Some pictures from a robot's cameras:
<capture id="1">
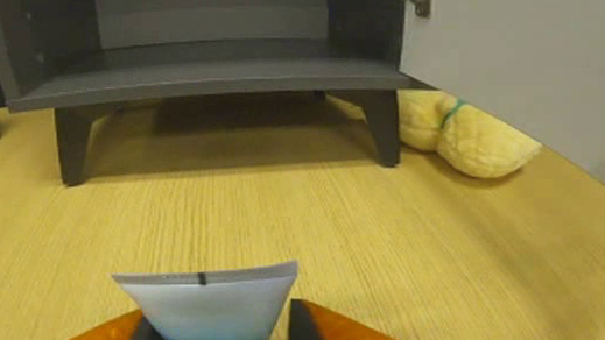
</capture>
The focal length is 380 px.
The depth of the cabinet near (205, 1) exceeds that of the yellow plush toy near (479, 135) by 19 centimetres.
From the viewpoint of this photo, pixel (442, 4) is 31 centimetres away.
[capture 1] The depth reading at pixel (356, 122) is 56 centimetres.
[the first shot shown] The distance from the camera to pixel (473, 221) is 35 centimetres.
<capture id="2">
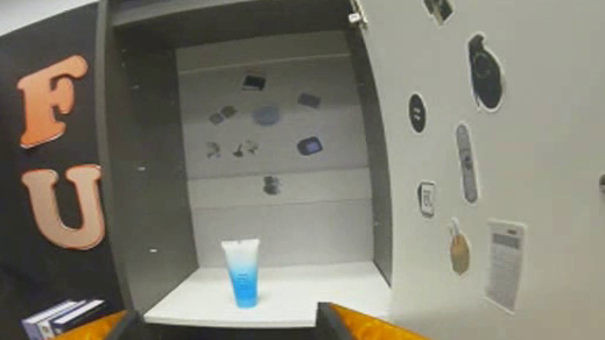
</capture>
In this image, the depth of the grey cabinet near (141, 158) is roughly 59 centimetres.
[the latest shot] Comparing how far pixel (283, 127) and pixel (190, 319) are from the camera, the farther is pixel (283, 127).
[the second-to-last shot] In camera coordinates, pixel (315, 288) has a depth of 27 centimetres.
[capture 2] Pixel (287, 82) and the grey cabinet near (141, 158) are 35 centimetres apart.
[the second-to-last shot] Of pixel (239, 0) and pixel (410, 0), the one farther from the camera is pixel (239, 0).
